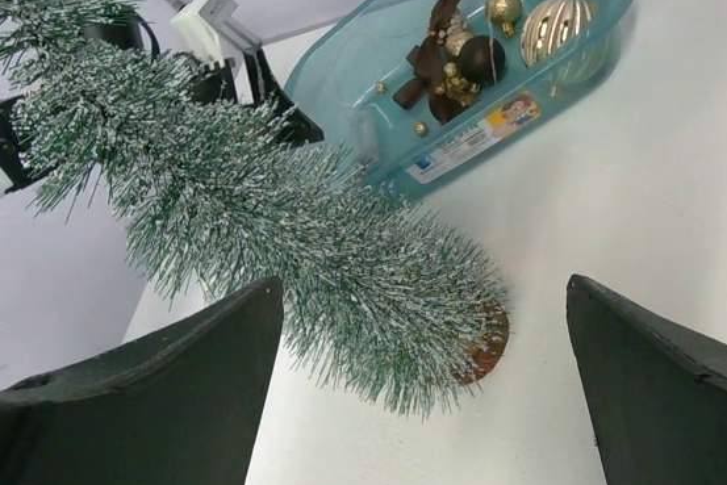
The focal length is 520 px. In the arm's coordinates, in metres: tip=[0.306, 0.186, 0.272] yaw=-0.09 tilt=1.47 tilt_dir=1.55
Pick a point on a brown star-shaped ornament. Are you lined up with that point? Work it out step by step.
Brown star-shaped ornament: at (437, 58)
Going straight down, the gripper lands at: (643, 431)
Offset right in the picture ≈ -0.114 m
Offset up in the picture ≈ 0.372 m
Picture right, in the arm's axes = (cos(yaw), sin(yaw)) = (cos(-0.09), sin(-0.09)) = (0.996, -0.090)
Picture up, in the arm's axes = (-sin(yaw), cos(yaw)) = (0.090, 0.996)
Move = offset right · picture right + offset up · picture up = -0.114 · (0.996, -0.090) + 0.372 · (0.090, 0.996) = (-0.080, 0.381) m
New position = tip + move = (0.306, 0.186) + (-0.080, 0.381) = (0.226, 0.567) m
Length of the move = √((-0.080)² + 0.381²) = 0.389 m
Lined up (within 0.02 m)? 0.389 ≥ 0.02, so no
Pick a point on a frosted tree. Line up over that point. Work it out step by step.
Frosted tree: at (251, 208)
Going straight down, the gripper lands at: (643, 431)
Offset right in the picture ≈ -0.118 m
Offset up in the picture ≈ 0.084 m
Picture right, in the arm's axes = (cos(yaw), sin(yaw)) = (cos(-0.09), sin(-0.09)) = (0.996, -0.090)
Picture up, in the arm's axes = (-sin(yaw), cos(yaw)) = (0.090, 0.996)
Move = offset right · picture right + offset up · picture up = -0.118 · (0.996, -0.090) + 0.084 · (0.090, 0.996) = (-0.110, 0.094) m
New position = tip + move = (0.306, 0.186) + (-0.110, 0.094) = (0.196, 0.280) m
Length of the move = √((-0.110)² + 0.094²) = 0.145 m
Lined up before the move (within 0.02 m)? 0.145 ≥ 0.02, so no
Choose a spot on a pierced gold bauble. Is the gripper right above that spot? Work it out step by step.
Pierced gold bauble: at (552, 29)
Going straight down, the gripper lands at: (643, 431)
Offset right in the picture ≈ 0.014 m, after correcting for the viewing angle (in raw pixels, the point is left of the landing spot)
Offset up in the picture ≈ 0.295 m
Picture right, in the arm's axes = (cos(yaw), sin(yaw)) = (cos(-0.09), sin(-0.09)) = (0.996, -0.090)
Picture up, in the arm's axes = (-sin(yaw), cos(yaw)) = (0.090, 0.996)
Move = offset right · picture right + offset up · picture up = 0.014 · (0.996, -0.090) + 0.295 · (0.090, 0.996) = (0.040, 0.293) m
New position = tip + move = (0.306, 0.186) + (0.040, 0.293) = (0.346, 0.479) m
Length of the move = √(0.040² + 0.293²) = 0.296 m
Lined up (within 0.02 m)? 0.296 ≥ 0.02, so no
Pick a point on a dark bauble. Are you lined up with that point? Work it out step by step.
Dark bauble: at (483, 58)
Going straight down, the gripper lands at: (643, 431)
Offset right in the picture ≈ -0.063 m
Offset up in the picture ≈ 0.341 m
Picture right, in the arm's axes = (cos(yaw), sin(yaw)) = (cos(-0.09), sin(-0.09)) = (0.996, -0.090)
Picture up, in the arm's axes = (-sin(yaw), cos(yaw)) = (0.090, 0.996)
Move = offset right · picture right + offset up · picture up = -0.063 · (0.996, -0.090) + 0.341 · (0.090, 0.996) = (-0.032, 0.345) m
New position = tip + move = (0.306, 0.186) + (-0.032, 0.345) = (0.274, 0.531) m
Length of the move = √((-0.032)² + 0.345²) = 0.346 m
Lined up (within 0.02 m)? 0.346 ≥ 0.02, so no
